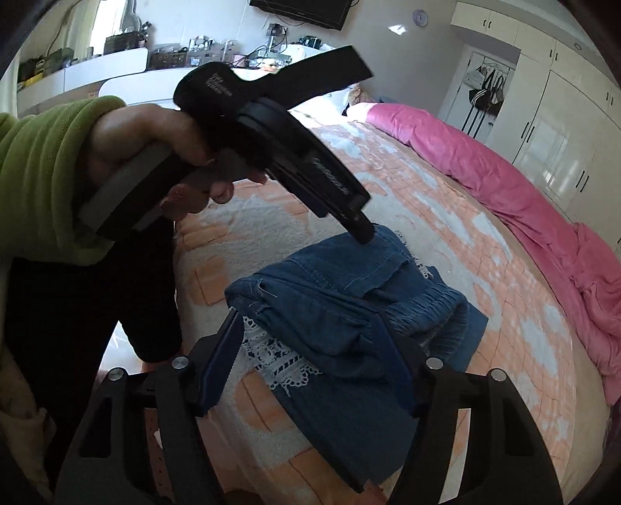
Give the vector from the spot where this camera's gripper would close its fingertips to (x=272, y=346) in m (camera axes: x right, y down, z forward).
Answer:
(-0.027, 0.029, 0.034)

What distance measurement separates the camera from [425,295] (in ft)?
0.57

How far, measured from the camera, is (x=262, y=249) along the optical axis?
0.818ft

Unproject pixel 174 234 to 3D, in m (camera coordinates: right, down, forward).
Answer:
(-0.164, -0.026, 0.259)

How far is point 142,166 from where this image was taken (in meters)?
0.12

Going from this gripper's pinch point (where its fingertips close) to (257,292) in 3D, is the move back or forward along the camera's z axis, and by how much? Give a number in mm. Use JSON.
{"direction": "forward", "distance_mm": 40}

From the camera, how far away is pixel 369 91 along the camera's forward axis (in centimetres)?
193.9

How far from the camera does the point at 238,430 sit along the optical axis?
0.461ft

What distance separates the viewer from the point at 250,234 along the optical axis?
0.26 metres

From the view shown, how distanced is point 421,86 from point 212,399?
332.3cm

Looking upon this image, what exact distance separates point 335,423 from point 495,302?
323 millimetres

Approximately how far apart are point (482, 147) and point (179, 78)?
4.841 ft

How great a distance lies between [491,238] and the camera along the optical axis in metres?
0.43

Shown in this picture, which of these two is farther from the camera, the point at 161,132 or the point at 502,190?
the point at 502,190

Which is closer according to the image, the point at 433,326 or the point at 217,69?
the point at 217,69

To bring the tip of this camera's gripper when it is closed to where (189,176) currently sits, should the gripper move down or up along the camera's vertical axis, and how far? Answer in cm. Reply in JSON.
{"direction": "up", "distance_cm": 8.8}

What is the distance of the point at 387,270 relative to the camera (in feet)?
0.64

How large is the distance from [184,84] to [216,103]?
24 mm

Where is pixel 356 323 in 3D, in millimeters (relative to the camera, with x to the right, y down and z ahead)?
(32, 45, 154)

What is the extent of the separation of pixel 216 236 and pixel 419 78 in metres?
3.12

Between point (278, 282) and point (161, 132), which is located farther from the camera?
point (278, 282)

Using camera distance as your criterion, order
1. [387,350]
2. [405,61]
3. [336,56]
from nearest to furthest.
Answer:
[387,350] < [336,56] < [405,61]

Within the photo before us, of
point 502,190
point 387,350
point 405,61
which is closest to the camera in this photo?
point 387,350

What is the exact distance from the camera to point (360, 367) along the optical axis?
0.478ft

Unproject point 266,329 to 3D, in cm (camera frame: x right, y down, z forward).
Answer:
(-3.0, 5.4, 16.4)

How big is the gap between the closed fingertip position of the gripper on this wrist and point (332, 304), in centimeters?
3.6

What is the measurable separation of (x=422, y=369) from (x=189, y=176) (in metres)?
0.16
